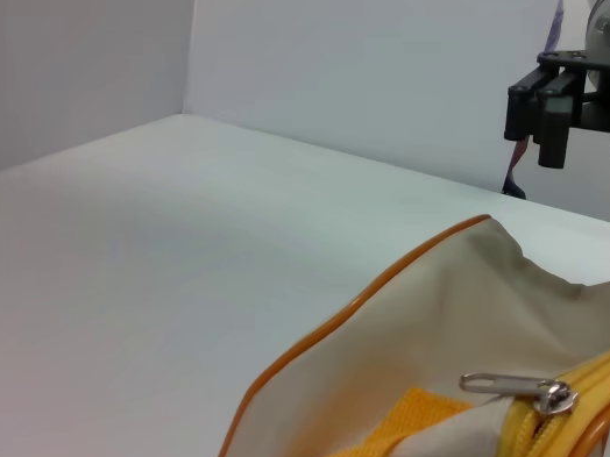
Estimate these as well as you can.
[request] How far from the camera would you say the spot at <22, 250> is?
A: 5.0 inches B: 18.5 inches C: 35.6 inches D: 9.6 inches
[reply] B
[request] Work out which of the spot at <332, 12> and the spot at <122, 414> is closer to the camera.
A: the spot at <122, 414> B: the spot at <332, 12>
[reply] A
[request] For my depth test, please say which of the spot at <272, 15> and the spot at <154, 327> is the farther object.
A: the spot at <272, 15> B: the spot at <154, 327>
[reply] A
